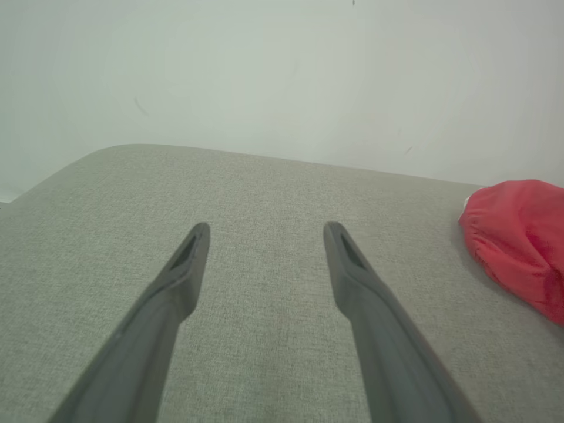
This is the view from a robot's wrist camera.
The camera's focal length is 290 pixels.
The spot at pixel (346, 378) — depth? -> around 18.2 centimetres
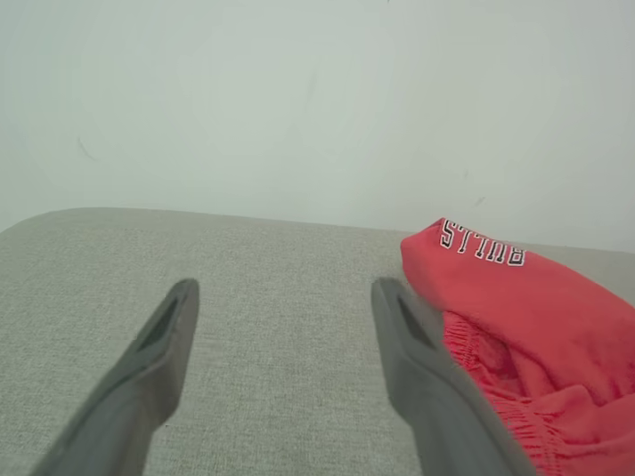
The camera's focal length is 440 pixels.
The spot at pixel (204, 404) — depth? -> around 23.6 centimetres
